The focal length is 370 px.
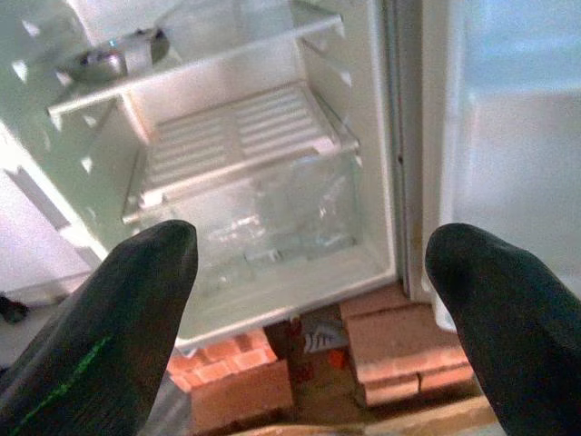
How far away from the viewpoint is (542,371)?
62mm

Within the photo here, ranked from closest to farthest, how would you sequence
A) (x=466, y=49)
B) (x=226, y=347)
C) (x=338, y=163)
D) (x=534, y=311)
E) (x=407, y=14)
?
(x=534, y=311) < (x=466, y=49) < (x=407, y=14) < (x=338, y=163) < (x=226, y=347)

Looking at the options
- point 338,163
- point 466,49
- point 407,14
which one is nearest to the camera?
point 466,49

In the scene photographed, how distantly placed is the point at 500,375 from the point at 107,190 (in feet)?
1.831

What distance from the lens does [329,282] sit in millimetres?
667

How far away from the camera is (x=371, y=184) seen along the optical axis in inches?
22.59

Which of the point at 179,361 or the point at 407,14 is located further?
the point at 179,361

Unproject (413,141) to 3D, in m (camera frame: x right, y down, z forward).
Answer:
(0.132, -0.085, 0.413)

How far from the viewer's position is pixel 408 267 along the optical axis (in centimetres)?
58.4

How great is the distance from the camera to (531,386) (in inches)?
2.57

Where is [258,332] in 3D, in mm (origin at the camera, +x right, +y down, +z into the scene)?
(-70, 218, 706)

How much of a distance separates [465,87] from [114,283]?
0.302 meters

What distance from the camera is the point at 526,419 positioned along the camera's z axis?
67 mm

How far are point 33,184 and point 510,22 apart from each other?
1.616 ft

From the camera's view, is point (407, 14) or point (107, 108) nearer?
point (407, 14)

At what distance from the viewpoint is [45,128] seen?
0.433m

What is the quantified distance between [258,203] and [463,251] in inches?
21.69

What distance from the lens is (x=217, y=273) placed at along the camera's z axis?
0.705m

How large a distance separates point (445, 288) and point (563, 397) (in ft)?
0.121

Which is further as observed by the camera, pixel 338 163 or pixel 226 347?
pixel 226 347

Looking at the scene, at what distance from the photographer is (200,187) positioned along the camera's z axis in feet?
1.838

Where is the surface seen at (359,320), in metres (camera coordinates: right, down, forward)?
(0.115, 0.181, 0.657)

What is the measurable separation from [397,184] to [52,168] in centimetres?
42.5
